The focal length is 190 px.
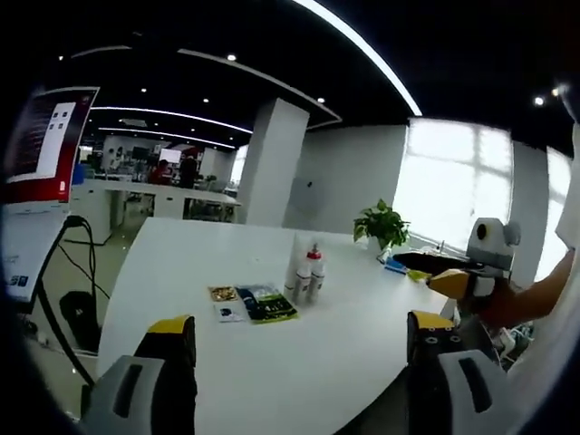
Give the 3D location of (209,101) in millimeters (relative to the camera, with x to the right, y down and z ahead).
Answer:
(-1918, -2784, 3126)

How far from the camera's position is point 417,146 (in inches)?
87.72

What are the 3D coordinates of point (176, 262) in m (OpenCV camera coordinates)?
(-0.372, 0.099, 0.492)

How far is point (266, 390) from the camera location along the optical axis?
201mm

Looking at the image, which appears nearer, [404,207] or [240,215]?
[404,207]

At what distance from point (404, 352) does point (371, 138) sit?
3.215 meters

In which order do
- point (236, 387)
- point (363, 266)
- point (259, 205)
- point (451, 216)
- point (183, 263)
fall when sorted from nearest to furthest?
point (236, 387) → point (183, 263) → point (363, 266) → point (451, 216) → point (259, 205)

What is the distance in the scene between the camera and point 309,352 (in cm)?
30.4

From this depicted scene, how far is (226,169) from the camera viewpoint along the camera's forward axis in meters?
5.469

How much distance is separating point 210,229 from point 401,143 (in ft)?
9.242

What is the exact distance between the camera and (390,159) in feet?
8.318

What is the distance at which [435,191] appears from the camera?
2.047 meters

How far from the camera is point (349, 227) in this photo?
302.1 cm

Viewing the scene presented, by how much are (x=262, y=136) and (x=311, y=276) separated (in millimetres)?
2768

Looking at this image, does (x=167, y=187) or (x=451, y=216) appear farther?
(x=167, y=187)

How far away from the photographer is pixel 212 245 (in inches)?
28.43

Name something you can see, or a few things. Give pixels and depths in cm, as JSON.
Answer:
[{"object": "bottles", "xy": [306, 274], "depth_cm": 45.7}, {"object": "white table", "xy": [362, 362], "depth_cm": 28.7}]

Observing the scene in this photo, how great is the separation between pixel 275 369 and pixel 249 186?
2.857 meters
